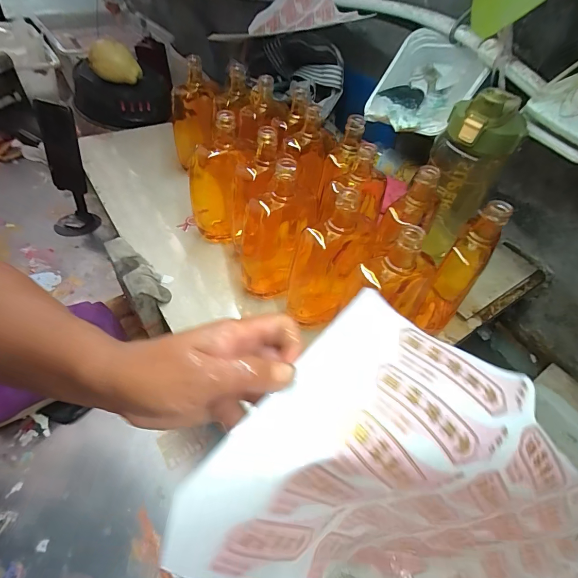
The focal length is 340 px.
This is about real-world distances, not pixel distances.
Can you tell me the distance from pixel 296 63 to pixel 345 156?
1.222ft

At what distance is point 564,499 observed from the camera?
305mm

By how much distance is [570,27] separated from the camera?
446 mm

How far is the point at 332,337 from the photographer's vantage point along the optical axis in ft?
0.793

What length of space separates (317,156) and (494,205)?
0.270m

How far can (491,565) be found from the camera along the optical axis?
0.381 m

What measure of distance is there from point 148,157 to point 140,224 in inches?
8.28

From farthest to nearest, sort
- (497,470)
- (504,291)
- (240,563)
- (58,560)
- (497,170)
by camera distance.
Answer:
(504,291) → (497,170) → (58,560) → (497,470) → (240,563)

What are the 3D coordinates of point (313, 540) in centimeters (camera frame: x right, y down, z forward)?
(1.8, 18.7, 25.2)

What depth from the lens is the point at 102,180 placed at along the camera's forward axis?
0.649 metres

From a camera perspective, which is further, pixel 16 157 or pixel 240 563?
pixel 16 157

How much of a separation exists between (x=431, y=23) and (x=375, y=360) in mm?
591

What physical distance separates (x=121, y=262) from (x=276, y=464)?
0.412 m

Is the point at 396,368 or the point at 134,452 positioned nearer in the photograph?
the point at 396,368

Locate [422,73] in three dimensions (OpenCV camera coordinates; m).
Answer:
(0.234, -0.379, 0.597)

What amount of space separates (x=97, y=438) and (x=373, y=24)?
0.843 meters

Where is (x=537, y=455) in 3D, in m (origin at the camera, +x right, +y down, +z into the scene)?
(0.184, 0.123, 0.252)

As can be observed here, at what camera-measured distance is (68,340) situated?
0.758ft

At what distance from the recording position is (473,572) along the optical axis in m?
0.375

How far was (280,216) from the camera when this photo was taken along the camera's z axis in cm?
43.9

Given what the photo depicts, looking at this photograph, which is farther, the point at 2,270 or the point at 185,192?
the point at 185,192

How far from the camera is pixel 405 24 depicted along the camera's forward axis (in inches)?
23.17

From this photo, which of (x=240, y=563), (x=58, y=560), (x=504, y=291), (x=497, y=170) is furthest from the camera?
(x=504, y=291)
